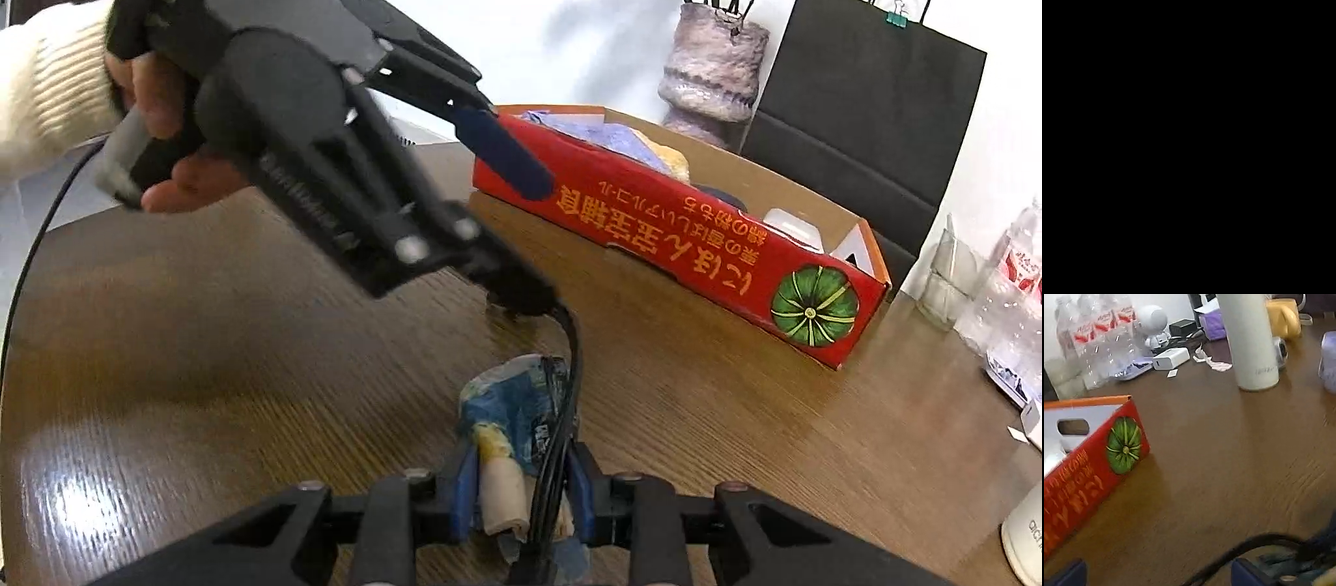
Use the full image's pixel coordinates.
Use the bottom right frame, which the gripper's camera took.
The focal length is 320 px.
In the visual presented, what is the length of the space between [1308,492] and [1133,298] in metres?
0.692

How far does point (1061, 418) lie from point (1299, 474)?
1.017 feet

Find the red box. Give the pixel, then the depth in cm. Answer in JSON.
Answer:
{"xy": [1063, 490], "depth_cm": 25.4}

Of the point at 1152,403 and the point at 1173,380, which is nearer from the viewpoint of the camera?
the point at 1152,403

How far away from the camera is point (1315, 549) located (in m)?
0.172

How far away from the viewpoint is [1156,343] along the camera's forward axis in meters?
0.769

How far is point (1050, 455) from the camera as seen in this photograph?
37.4 cm

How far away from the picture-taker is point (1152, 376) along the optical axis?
63.4cm

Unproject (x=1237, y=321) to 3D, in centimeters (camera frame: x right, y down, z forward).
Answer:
(6.4, -15.7, 39.3)

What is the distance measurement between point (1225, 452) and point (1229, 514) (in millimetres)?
92

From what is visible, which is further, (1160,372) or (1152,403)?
(1160,372)

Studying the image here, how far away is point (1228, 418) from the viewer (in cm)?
39.4

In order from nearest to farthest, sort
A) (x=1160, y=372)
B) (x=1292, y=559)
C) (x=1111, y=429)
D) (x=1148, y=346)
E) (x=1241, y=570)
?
(x=1241, y=570), (x=1292, y=559), (x=1111, y=429), (x=1160, y=372), (x=1148, y=346)

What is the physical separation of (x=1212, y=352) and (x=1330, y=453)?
0.443m

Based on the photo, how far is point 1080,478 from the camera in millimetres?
271

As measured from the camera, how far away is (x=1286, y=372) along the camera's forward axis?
0.478 meters

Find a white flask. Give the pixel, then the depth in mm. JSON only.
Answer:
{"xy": [1249, 322], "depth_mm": 390}

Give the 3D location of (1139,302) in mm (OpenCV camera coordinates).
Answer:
(-123, -364, 767)

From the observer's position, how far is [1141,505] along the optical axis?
0.288m
